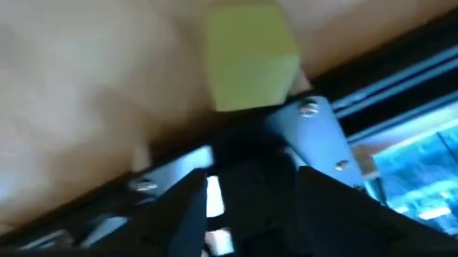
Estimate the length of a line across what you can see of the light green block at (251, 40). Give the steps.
Actual span ≈ 4.1 cm
Edges: (248, 5), (257, 106)
Apparent span = √((257 − 248)² + (106 − 5)²) = 101 px
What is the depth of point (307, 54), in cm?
15.0
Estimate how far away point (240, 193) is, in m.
0.170
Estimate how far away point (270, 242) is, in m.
0.159
